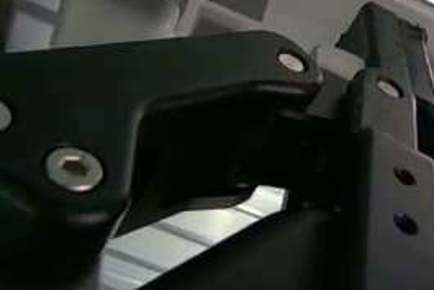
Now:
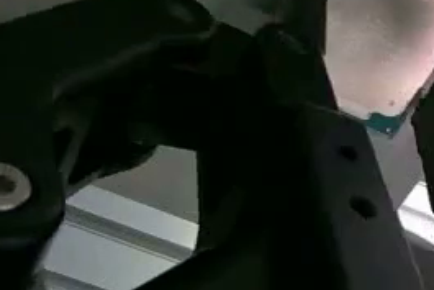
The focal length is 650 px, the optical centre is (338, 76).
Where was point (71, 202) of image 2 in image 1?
hidden
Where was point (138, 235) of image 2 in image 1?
hidden
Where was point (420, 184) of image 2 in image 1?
out of view
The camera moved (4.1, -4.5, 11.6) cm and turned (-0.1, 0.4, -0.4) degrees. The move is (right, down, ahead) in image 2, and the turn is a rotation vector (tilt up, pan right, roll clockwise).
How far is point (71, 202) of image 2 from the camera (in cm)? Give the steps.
Same point in image 1: hidden, so can't triangulate
Estimated depth ≈ 23.8 cm
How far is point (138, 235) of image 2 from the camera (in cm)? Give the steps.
Same point in image 1: hidden, so can't triangulate
Estimated depth ≈ 24.7 cm
